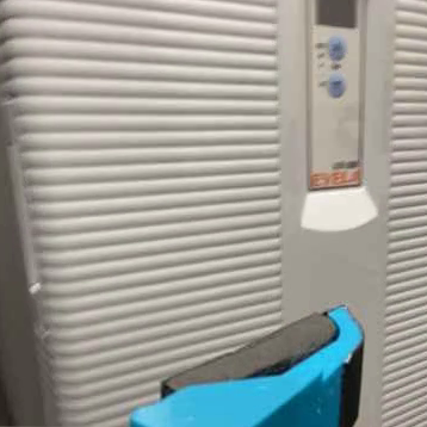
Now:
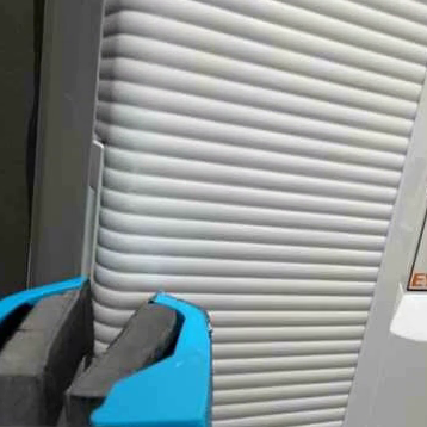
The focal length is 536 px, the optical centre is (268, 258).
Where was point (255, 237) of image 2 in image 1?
[163, 158]
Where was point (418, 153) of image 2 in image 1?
[287, 68]
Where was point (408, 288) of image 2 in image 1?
[309, 188]
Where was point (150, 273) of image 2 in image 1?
[79, 201]
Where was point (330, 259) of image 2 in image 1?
[234, 170]
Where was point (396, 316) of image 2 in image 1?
[305, 214]
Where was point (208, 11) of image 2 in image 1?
out of view
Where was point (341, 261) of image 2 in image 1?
[244, 171]
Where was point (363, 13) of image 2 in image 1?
out of view
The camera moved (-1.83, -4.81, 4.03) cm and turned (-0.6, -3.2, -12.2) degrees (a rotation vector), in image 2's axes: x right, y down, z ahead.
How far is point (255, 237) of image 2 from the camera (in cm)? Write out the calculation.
Match in image 1: (163, 158)
Lens distortion: small
With the camera's turn undone = (163, 158) rotated by (0.6, 3.2, 12.2) degrees = (217, 136)
Disparity in y = 136 - 237 = -101 px
Pixels from centre = 136 - 258 = -122 px
Depth = (focal length * move down - pixels from centre * move ahead) / disparity = (536 * (-4.81) - (-122) * 4.03) / (-101) = (-2578.16 - (-491.66)) / (-101) = -2086.5 / (-101) = 20.7 cm
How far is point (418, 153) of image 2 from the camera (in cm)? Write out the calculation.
Match in image 1: (287, 68)
Lens distortion: small
With the camera's turn undone = (287, 68) rotated by (0.6, 3.2, 12.2) degrees = (358, 72)
Disparity in y = 72 - 153 = -81 px
Pixels from centre = 72 - 258 = -186 px
Depth = (focal length * move down - pixels from centre * move ahead) / disparity = (536 * (-4.81) - (-186) * 4.03) / (-81) = (-2578.16 - (-749.58)) / (-81) = -1828.58 / (-81) = 22.6 cm
